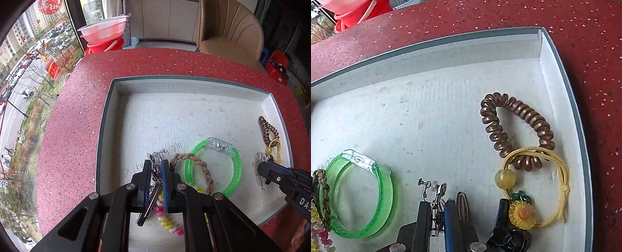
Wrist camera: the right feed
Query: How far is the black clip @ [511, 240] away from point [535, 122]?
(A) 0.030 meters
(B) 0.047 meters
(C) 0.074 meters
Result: (C)
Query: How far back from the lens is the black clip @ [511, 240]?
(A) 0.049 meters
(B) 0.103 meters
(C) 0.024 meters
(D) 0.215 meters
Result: (B)
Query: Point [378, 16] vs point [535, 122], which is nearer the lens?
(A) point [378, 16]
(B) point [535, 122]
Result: (B)
